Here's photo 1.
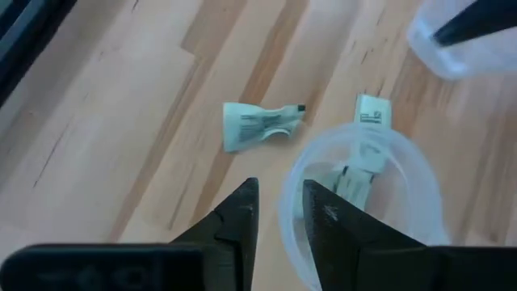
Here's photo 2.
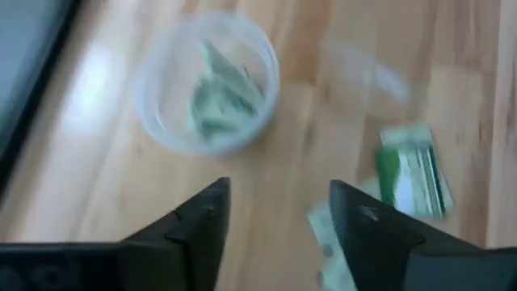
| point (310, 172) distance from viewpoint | 21 cm |
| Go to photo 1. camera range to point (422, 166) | 23 cm |
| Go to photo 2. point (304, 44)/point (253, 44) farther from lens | Point (304, 44) |
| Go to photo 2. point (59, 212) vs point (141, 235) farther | Point (59, 212) |
